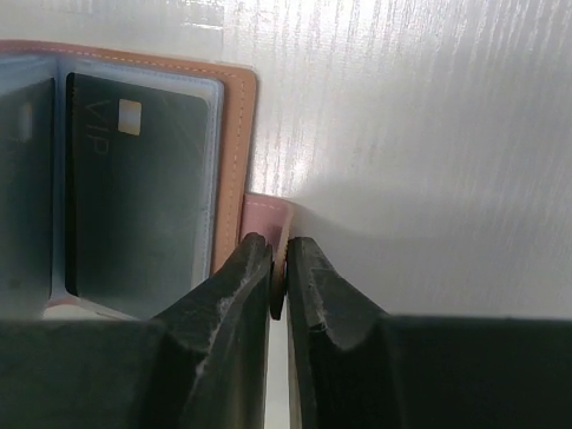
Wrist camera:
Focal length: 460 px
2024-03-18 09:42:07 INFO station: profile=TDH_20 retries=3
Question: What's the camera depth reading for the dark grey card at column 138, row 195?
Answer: 14.5 centimeters

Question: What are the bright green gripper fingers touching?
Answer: The fingers are black or dark grey, and they're touching a brown flap.

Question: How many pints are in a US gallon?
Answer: There are 8 US pints in a US gallon.

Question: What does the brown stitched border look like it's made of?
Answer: It looks like leather or imitation leather.

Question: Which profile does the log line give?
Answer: TDH_20

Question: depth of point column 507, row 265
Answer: 14.5 centimeters

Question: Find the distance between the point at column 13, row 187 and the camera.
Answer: 13.3 centimeters

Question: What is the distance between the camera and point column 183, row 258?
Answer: 14.8 centimeters

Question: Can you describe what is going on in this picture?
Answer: A brown-edged wallet lies open on a pale, smooth surface, with a dark card showing in a clear pocket. Two dark gripper fingers reach in from the bottom and meet at a brown flap beside the wallet's edge.

